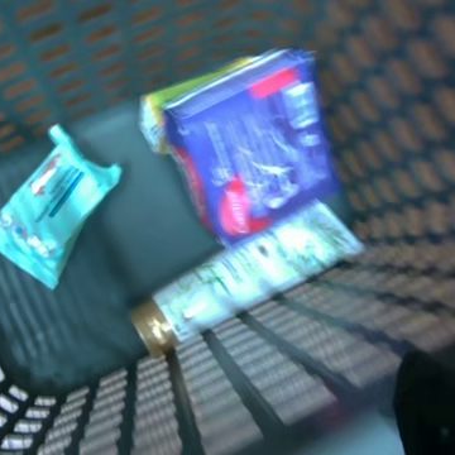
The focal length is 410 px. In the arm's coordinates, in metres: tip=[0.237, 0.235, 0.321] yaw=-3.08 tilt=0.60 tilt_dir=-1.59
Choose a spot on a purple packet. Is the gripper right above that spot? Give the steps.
Purple packet: at (249, 140)
Spot straight below the gripper: (153, 308)
Gap right in the picture ≈ 0.071 m
Gap up in the picture ≈ 0.132 m
Picture right, in the arm's axes = (cos(yaw), sin(yaw)) = (cos(-3.08), sin(-3.08)) = (-0.998, -0.062)
Picture up, in the arm's axes = (-sin(yaw), cos(yaw)) = (0.062, -0.998)
Move = gap right × picture right + gap up × picture up = 0.071 × (-0.998, -0.062) + 0.132 × (0.062, -0.998) = (-0.063, -0.136) m
New position = tip + move = (0.237, 0.235) + (-0.063, -0.136) = (0.174, 0.099) m
Distance to move = √((-0.063)² + (-0.136)²) = 0.150 m
Lined up (within 0.02 m)? 0.150 ≥ 0.02, so no
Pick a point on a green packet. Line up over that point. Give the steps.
Green packet: at (153, 101)
Spot straight below the gripper: (153, 308)
Gap right in the picture ≈ -0.004 m
Gap up in the picture ≈ 0.180 m
Picture right, in the arm's axes = (cos(yaw), sin(yaw)) = (cos(-3.08), sin(-3.08)) = (-0.998, -0.062)
Picture up, in the arm's axes = (-sin(yaw), cos(yaw)) = (0.062, -0.998)
Move = gap right × picture right + gap up × picture up = -0.004 × (-0.998, -0.062) + 0.180 × (0.062, -0.998) = (0.015, -0.179) m
New position = tip + move = (0.237, 0.235) + (0.015, -0.179) = (0.252, 0.056) m
Distance to move = √(0.015² + (-0.179)²) = 0.180 m
Lined up to begin with (within 0.02 m)? 0.180 ≥ 0.02, so no
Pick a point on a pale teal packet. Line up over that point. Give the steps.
Pale teal packet: at (33, 229)
Spot straight below the gripper: (153, 308)
Gap right in the picture ≈ -0.110 m
Gap up in the picture ≈ 0.068 m
Picture right, in the arm's axes = (cos(yaw), sin(yaw)) = (cos(-3.08), sin(-3.08)) = (-0.998, -0.062)
Picture up, in the arm's axes = (-sin(yaw), cos(yaw)) = (0.062, -0.998)
Move = gap right × picture right + gap up × picture up = -0.110 × (-0.998, -0.062) + 0.068 × (0.062, -0.998) = (0.114, -0.061) m
New position = tip + move = (0.237, 0.235) + (0.114, -0.061) = (0.351, 0.174) m
Distance to move = √(0.114² + (-0.061)²) = 0.129 m
Lined up to begin with (within 0.02 m)? 0.129 ≥ 0.02, so no
